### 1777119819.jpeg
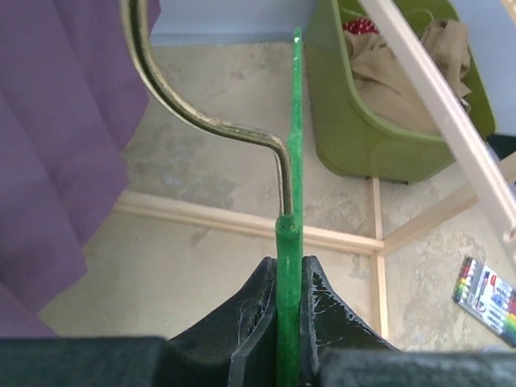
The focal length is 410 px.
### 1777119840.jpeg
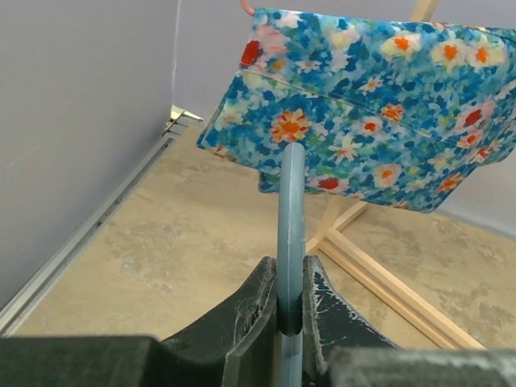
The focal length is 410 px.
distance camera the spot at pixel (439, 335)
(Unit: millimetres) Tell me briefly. It's about 512 mm away.
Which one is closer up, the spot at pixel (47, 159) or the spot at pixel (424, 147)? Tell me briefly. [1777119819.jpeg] I'd say the spot at pixel (47, 159).
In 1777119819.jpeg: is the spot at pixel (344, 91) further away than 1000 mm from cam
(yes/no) no
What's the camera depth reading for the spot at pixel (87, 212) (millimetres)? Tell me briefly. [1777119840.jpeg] The depth is 611 mm.
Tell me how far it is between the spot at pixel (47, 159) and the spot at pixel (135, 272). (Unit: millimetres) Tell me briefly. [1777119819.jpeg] I'd say 283 mm.
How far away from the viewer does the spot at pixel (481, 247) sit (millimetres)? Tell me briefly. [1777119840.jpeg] I'd estimate 679 mm.
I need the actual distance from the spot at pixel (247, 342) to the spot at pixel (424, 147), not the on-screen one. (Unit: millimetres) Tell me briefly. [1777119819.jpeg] Close to 563 mm.
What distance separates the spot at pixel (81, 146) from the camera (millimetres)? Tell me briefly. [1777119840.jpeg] It's about 558 mm away.
